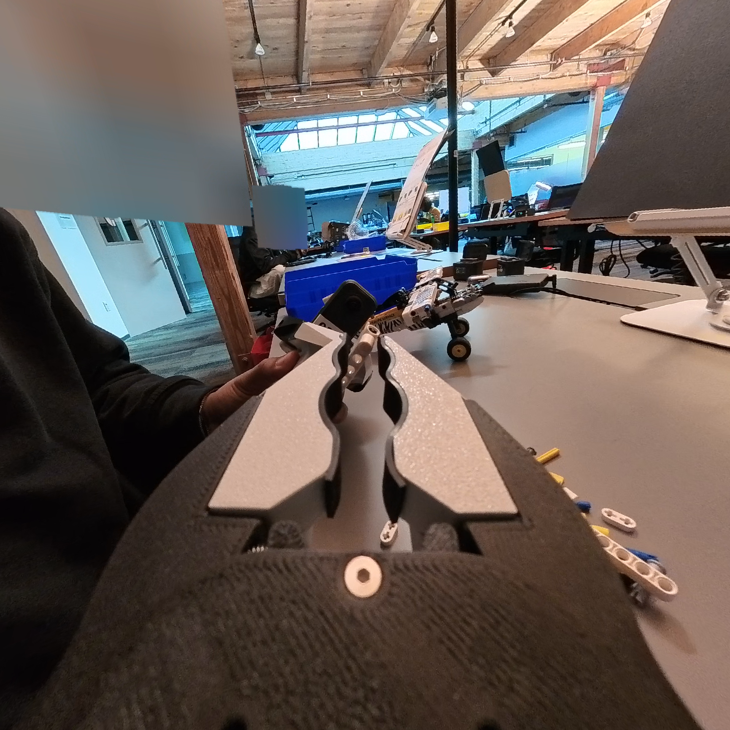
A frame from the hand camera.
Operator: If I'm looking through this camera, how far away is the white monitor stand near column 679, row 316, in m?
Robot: Looking through the camera, the white monitor stand near column 679, row 316 is about 0.425 m away.
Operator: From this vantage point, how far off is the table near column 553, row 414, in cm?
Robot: The table near column 553, row 414 appears at a camera distance of 27.5 cm.
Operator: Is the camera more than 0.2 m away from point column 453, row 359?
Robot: Yes
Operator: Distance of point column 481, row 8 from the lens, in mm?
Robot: The distance from the camera to point column 481, row 8 is 4003 mm.
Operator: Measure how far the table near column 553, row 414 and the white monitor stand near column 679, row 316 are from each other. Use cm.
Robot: The straight-line distance between the table near column 553, row 414 and the white monitor stand near column 679, row 316 is 32.7 cm.
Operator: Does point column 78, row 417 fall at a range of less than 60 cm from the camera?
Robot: Yes
